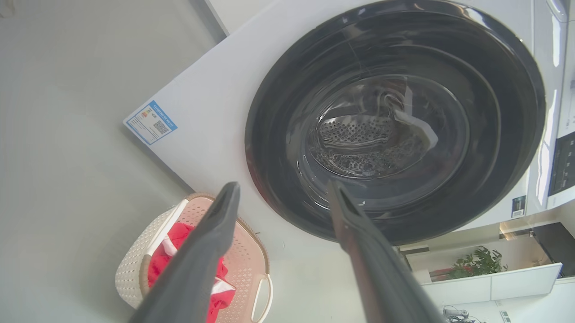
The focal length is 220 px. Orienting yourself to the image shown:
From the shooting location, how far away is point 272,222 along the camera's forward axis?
1.969 feet

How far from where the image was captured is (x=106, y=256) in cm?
39.8

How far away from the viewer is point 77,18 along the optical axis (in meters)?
0.494

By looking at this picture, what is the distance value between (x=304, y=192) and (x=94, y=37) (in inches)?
25.23

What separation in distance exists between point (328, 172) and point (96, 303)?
0.492 m

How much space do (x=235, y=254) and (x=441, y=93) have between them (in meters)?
0.577

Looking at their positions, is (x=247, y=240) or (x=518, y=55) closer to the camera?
(x=518, y=55)

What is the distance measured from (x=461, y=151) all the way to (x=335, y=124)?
0.728ft

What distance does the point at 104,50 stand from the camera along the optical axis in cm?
53.1

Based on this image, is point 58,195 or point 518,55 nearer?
point 518,55

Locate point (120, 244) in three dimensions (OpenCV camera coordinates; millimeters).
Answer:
(-334, 147, 425)

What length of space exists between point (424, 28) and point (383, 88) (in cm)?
9.9

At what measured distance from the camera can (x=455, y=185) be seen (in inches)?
15.81

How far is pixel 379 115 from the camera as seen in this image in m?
0.402

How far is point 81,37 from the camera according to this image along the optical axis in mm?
492

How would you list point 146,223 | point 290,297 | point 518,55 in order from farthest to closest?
point 290,297
point 146,223
point 518,55

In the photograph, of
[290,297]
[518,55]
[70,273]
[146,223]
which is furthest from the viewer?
[290,297]

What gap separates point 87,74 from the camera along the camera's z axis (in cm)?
48.0

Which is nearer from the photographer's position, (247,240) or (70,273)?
(70,273)

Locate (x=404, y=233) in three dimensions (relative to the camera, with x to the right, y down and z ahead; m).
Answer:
(0.236, 0.130, 0.447)

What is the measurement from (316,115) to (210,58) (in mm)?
203

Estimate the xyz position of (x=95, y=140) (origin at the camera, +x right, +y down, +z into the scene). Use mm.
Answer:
(-407, -63, 449)

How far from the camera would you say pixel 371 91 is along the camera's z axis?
36.5cm
